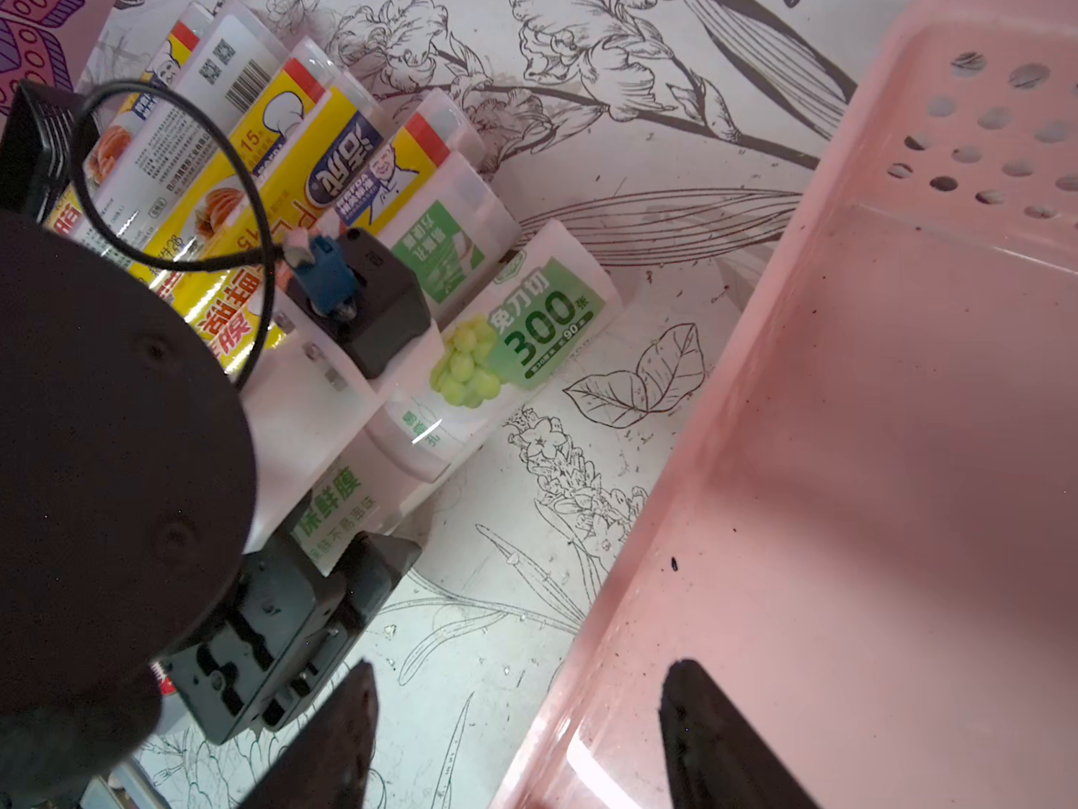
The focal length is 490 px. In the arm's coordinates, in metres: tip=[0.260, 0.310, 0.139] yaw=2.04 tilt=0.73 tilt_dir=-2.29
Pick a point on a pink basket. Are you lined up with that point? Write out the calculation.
Pink basket: pixel (935, 514)
Where the gripper would land if lowered vertically: (576, 639)
Offset right in the picture: about 0.119 m
Offset up in the picture: about 0.034 m
Picture right, in the arm's axes = (cos(yaw), sin(yaw)) = (cos(2.04), sin(2.04)) = (-0.452, 0.892)
Picture up, in the arm's axes = (-sin(yaw), cos(yaw)) = (-0.892, -0.452)
Move = offset right * picture right + offset up * picture up = 0.119 * (-0.452, 0.892) + 0.034 * (-0.892, -0.452) = (-0.084, 0.091) m
Goal = tip + move = (0.260, 0.310) + (-0.084, 0.091) = (0.176, 0.401) m
Distance to move = sqrt((-0.084)^2 + 0.091^2) = 0.124 m
Lined up (within 0.02 m)? 0.124 >= 0.02, so no
